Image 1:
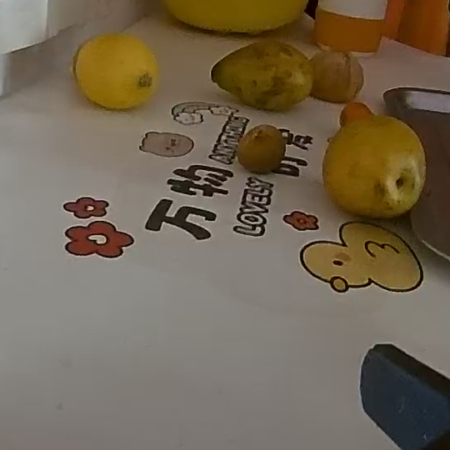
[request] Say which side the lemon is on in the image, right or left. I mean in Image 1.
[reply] Right
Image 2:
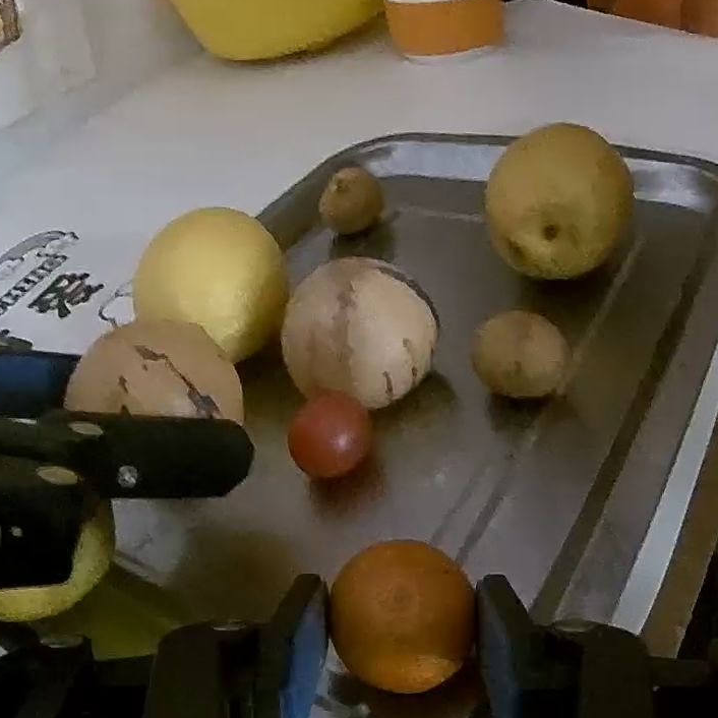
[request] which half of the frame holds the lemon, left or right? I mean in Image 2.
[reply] Left
